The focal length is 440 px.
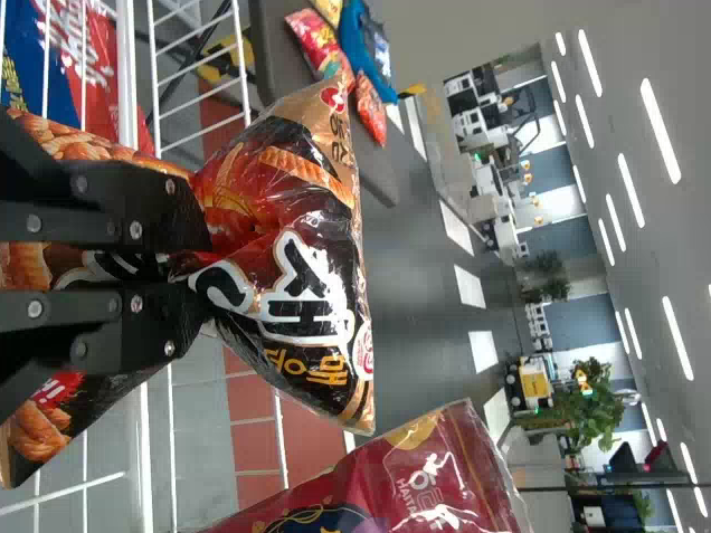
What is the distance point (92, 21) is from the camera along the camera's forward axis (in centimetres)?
32.2

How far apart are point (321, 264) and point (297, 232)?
0.015m

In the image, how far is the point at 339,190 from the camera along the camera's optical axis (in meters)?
0.190

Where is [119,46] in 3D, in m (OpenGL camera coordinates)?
(-0.177, 0.165, -0.327)

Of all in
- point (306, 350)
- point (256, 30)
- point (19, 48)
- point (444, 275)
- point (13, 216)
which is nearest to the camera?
point (13, 216)

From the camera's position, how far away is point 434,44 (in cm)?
194.0

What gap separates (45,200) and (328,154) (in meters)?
0.116

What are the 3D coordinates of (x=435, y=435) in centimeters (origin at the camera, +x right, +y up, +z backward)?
(3.1, -6.6, -17.0)

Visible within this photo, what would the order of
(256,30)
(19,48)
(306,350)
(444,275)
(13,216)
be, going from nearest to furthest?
(13,216), (306,350), (19,48), (256,30), (444,275)

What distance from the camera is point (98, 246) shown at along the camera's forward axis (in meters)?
0.116

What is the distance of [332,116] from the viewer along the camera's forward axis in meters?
0.207

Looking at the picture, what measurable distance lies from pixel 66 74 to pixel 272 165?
0.220 meters

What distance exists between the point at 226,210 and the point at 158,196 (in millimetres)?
42

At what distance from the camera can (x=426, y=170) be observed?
5.748 metres

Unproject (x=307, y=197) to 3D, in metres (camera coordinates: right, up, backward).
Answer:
(-0.019, 0.028, -0.181)

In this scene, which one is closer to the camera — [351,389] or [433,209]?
[351,389]

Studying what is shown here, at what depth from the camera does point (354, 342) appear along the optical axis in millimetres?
173

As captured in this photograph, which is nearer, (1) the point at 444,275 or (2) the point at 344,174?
(2) the point at 344,174

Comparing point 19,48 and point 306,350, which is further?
point 19,48

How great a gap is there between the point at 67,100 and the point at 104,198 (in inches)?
9.68

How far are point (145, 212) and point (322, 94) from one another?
113 mm

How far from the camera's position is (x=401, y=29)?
6.056 ft

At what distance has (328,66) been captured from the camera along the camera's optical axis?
1080 mm
